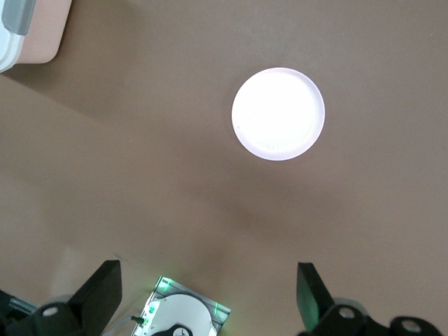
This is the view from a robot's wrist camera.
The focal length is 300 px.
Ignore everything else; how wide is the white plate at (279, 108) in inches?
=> approximately 7.3 in
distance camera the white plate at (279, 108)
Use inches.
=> approximately 24.1 in
